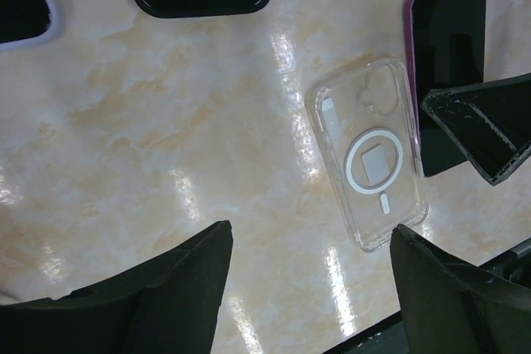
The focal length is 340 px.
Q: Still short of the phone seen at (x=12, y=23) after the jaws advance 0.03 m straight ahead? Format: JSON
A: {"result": true}
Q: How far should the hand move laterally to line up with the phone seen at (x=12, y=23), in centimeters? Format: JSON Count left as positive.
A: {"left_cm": 13.5}
